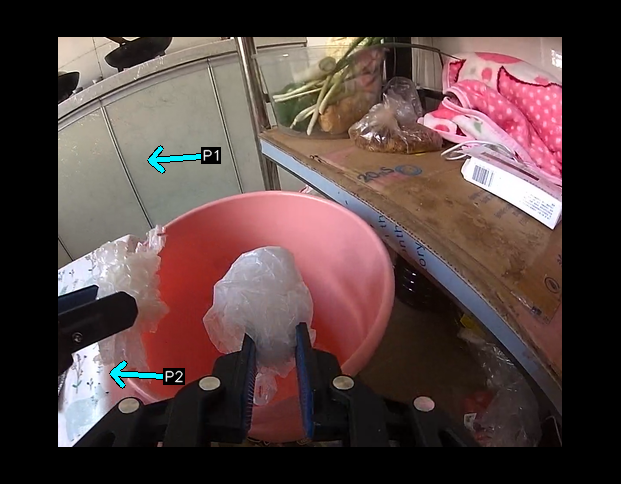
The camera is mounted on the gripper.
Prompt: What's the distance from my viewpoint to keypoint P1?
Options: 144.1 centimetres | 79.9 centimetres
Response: 79.9 centimetres

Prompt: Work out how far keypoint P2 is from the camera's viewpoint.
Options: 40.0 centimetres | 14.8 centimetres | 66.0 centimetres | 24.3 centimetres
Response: 14.8 centimetres

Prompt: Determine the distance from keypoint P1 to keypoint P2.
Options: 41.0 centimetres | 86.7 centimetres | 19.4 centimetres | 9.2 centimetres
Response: 86.7 centimetres

